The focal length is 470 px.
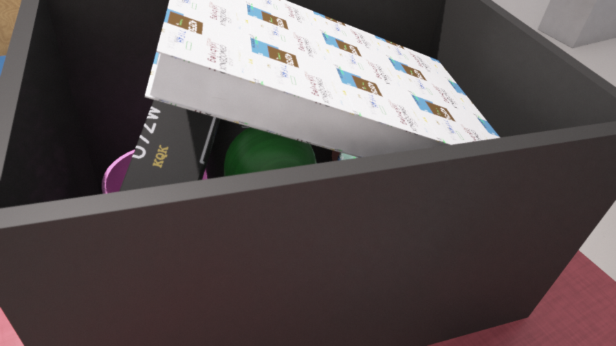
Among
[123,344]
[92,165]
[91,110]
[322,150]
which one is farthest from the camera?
[322,150]

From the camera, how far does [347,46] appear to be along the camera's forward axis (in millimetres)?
363

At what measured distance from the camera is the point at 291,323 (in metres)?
0.308

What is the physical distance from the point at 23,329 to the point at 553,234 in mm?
335

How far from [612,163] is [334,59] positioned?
0.192 meters

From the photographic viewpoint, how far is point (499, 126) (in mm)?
421

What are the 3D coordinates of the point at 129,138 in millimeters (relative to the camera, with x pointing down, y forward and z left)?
(-34, 468, 177)

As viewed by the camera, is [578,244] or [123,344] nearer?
[123,344]

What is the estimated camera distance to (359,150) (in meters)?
0.290

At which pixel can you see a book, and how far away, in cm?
(308,79), 28.2 cm

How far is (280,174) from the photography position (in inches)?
8.84

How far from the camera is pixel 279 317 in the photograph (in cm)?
29.8

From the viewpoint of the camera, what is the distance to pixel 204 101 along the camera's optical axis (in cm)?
25.5

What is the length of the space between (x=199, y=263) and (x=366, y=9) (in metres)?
0.317

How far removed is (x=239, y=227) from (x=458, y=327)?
259 mm

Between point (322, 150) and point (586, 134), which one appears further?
point (322, 150)

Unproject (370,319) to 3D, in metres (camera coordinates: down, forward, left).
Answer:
(0.106, 0.339, -0.045)

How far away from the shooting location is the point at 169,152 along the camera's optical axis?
30.6 centimetres
